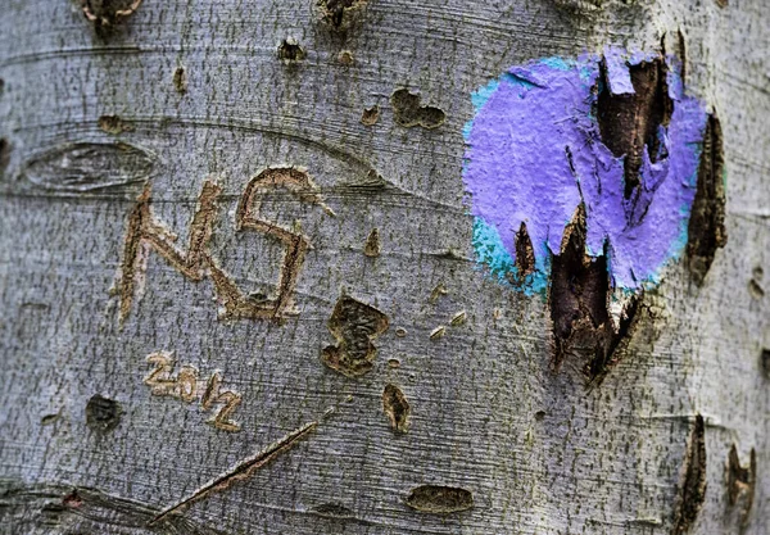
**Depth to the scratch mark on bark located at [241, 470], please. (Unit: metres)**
0.56 m

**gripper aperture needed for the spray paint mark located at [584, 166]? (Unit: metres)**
0.12 m

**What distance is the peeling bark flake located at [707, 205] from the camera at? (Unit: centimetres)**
61 cm

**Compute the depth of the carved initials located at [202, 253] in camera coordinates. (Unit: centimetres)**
57 cm

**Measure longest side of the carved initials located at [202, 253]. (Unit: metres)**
0.10 m

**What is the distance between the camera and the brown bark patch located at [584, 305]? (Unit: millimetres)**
569 mm

